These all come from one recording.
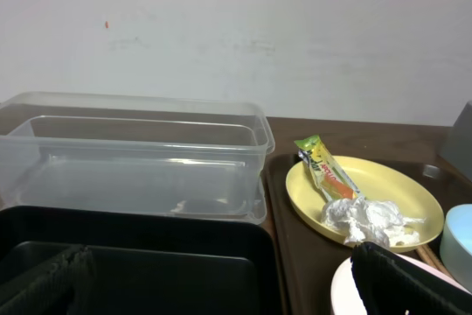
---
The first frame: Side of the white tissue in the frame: right.
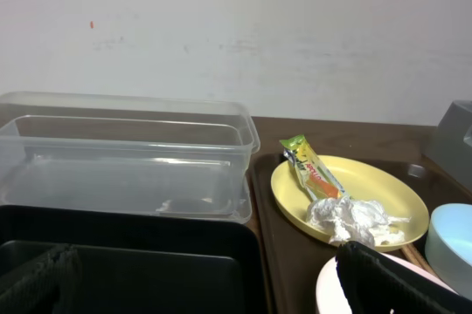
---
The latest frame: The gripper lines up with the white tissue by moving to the right.
